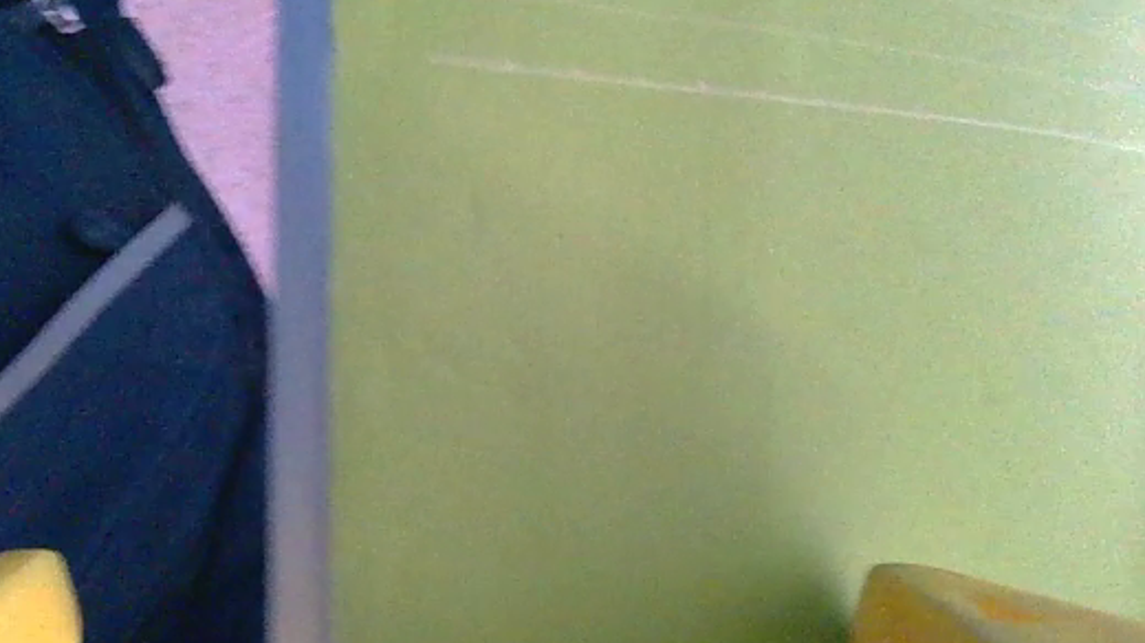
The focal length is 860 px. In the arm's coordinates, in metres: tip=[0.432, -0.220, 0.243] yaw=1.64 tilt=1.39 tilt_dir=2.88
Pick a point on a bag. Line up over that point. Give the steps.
Bag: pixel (5, 309)
Going straight down, the gripper lands at: (460, 606)
Gap right in the picture ≈ 0.016 m (as if seen from straight overhead; perspective puts the point's pixel left of the landing spot)
Gap up in the picture ≈ 0.122 m
Picture right, in the arm's axes = (cos(yaw), sin(yaw)) = (cos(1.64), sin(1.64)) = (-0.069, 0.998)
Picture up, in the arm's axes = (-sin(yaw), cos(yaw)) = (-0.998, -0.069)
Move = gap right × picture right + gap up × picture up = 0.016 × (-0.069, 0.998) + 0.122 × (-0.998, -0.069) = (-0.123, 0.008) m
New position = tip + move = (0.432, -0.220) + (-0.123, 0.008) = (0.309, -0.212) m
Length of the move = √((-0.123)² + 0.008²) = 0.123 m
Lined up before the move (within 0.02 m)? 0.123 ≥ 0.02, so no
